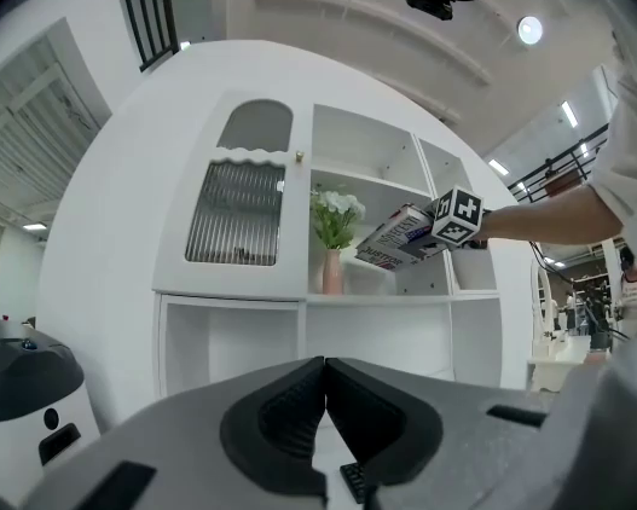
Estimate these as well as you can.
1. Could you work out the distance between the surface at (237, 139) and the surface at (329, 189)? No need to be exact.
11in.
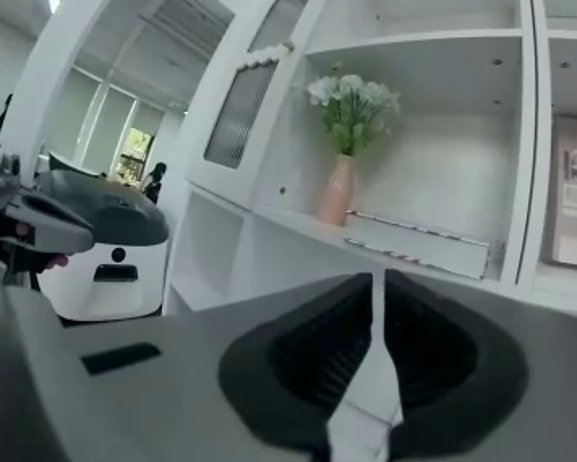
2. Could you work out the distance between the surface at (568, 305) and the surface at (240, 166)? No need to be exact.
20in.
